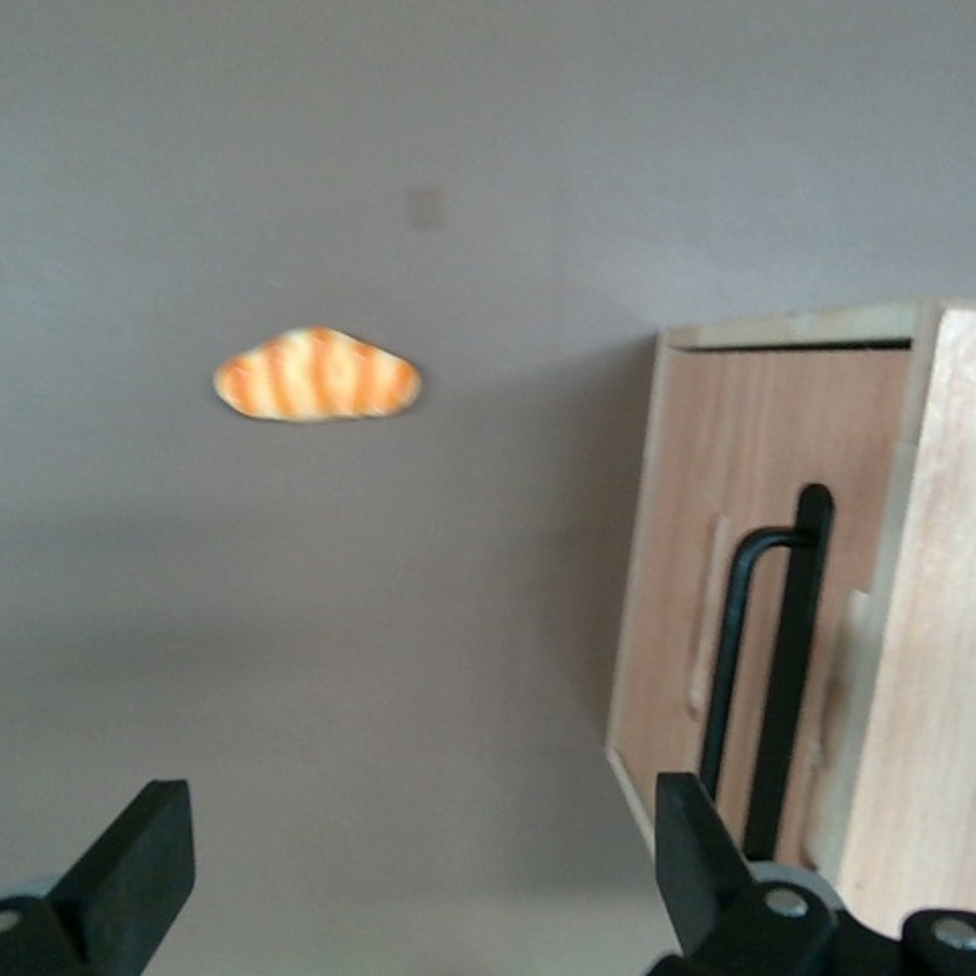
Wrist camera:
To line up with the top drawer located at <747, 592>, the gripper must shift right.
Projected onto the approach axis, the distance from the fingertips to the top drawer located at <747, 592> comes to 7 inches.
